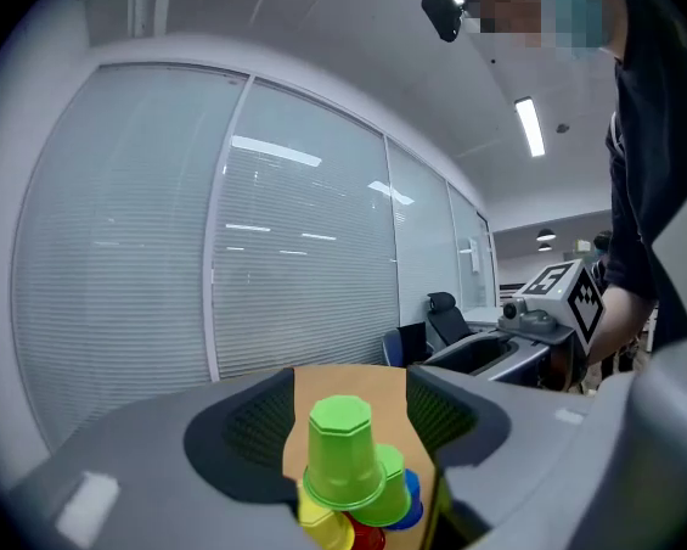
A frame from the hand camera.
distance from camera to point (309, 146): 96.4 centimetres
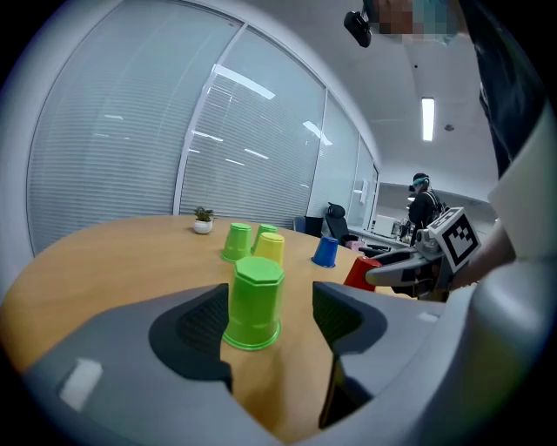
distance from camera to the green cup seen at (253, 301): 9.6 centimetres
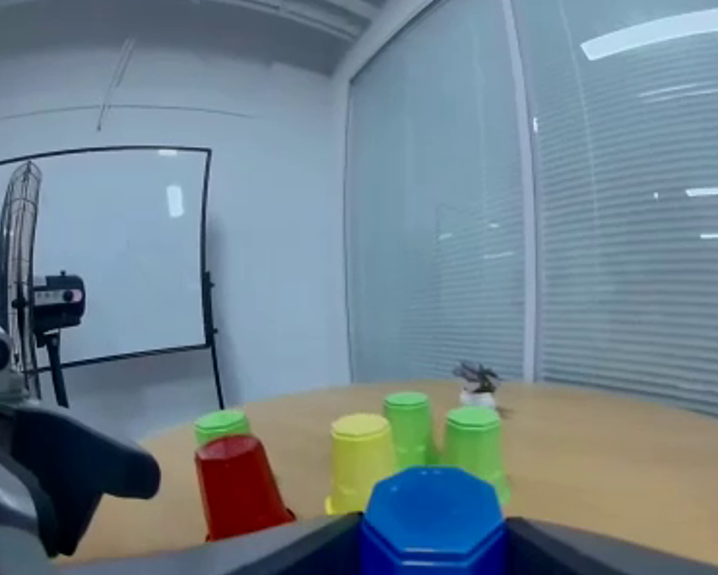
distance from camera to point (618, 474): 17.8 centimetres
